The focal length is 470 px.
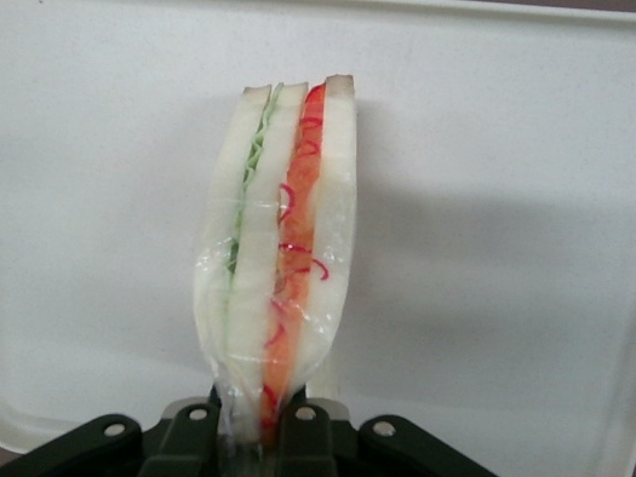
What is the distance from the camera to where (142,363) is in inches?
10.63

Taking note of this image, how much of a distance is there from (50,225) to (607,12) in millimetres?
291

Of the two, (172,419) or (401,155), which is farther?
(401,155)

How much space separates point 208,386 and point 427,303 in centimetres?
13.3

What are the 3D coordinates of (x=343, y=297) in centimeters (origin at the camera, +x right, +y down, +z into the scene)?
(0.7, 1.7, 14.1)

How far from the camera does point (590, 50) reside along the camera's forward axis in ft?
0.70

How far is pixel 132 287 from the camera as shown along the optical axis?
0.844ft

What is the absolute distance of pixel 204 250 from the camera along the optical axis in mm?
146

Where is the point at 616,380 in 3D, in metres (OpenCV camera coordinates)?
(0.158, 0.075, 0.255)

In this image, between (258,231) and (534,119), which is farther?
(534,119)

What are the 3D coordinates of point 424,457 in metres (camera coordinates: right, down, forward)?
(0.022, 0.046, 0.101)

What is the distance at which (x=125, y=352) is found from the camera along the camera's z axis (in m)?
0.27

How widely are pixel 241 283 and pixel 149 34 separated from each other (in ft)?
0.50

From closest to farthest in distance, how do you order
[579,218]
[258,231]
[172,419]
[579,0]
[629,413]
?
[172,419] → [258,231] → [579,0] → [579,218] → [629,413]

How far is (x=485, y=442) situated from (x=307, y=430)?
199 millimetres

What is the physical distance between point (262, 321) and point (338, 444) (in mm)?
39

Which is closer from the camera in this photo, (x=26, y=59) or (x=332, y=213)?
(x=332, y=213)

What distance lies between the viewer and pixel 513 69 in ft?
0.71

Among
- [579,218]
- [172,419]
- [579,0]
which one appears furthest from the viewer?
[579,218]

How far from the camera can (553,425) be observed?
265 millimetres

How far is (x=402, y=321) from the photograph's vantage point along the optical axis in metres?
0.25

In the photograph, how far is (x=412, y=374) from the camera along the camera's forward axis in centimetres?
26.1

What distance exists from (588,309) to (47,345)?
11.79 inches
